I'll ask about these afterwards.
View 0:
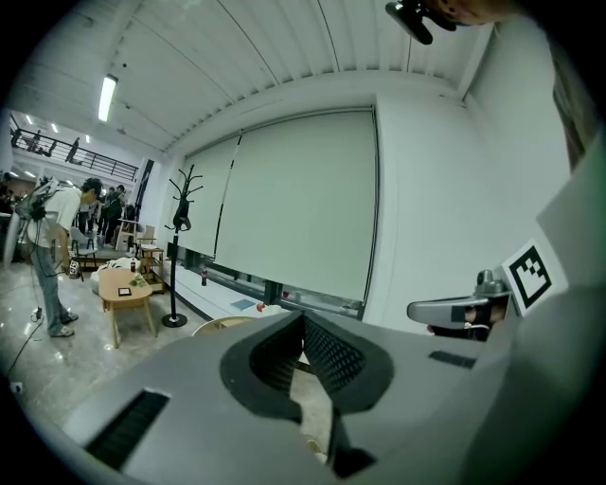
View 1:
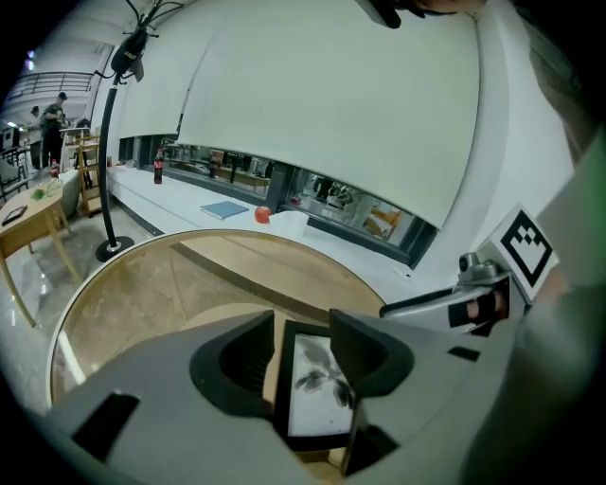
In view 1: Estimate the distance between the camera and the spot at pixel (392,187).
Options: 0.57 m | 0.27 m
0.57 m

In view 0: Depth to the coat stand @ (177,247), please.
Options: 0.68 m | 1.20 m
1.20 m

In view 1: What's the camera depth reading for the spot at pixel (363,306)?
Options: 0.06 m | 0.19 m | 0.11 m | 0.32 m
0.32 m

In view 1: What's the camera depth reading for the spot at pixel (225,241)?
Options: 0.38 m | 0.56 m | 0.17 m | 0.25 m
0.38 m

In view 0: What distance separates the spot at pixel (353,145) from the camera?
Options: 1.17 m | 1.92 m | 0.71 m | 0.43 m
1.17 m

